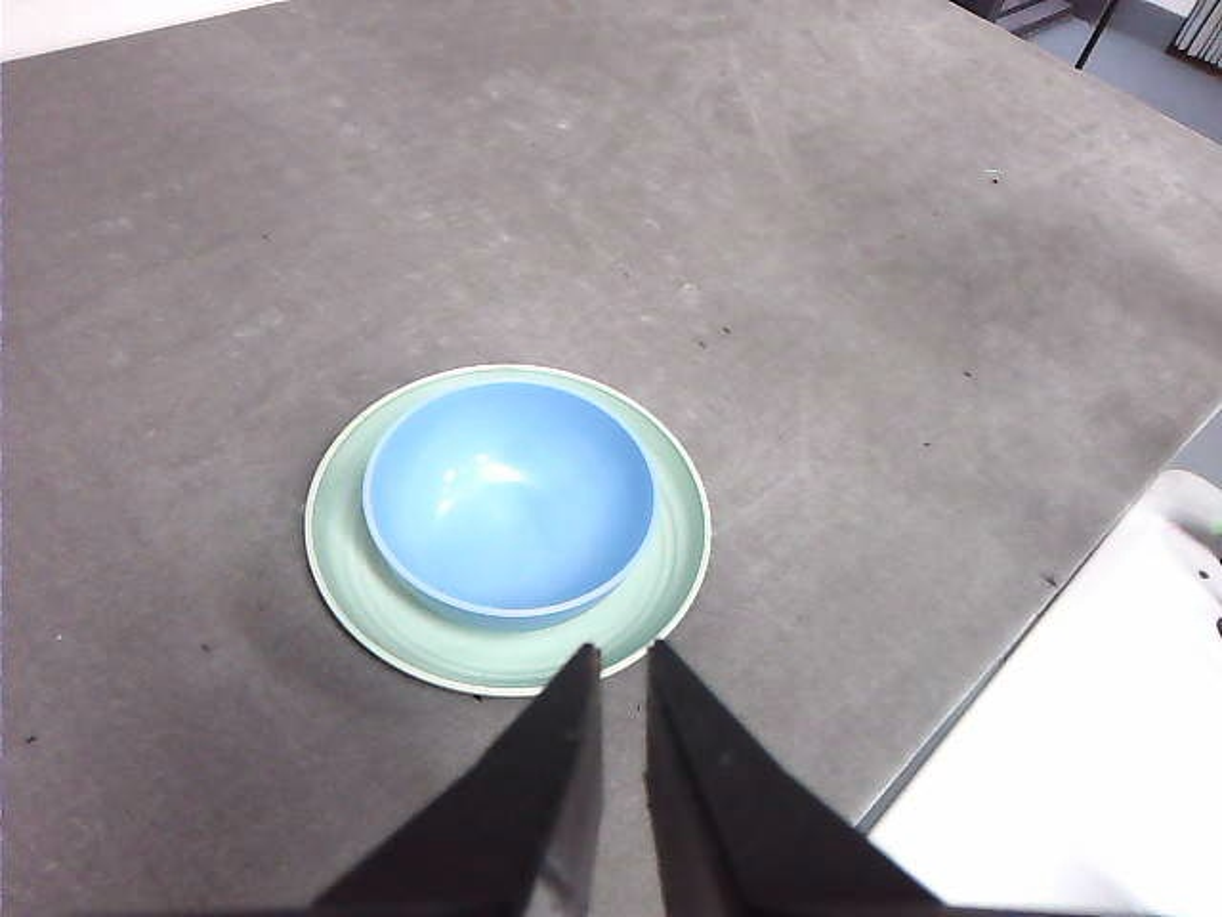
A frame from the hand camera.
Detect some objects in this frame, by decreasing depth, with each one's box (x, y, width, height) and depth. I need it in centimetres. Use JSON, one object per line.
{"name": "blue bowl", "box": [363, 382, 292, 247], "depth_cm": 46.6}
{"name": "green plate", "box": [306, 365, 404, 330], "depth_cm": 42.0}

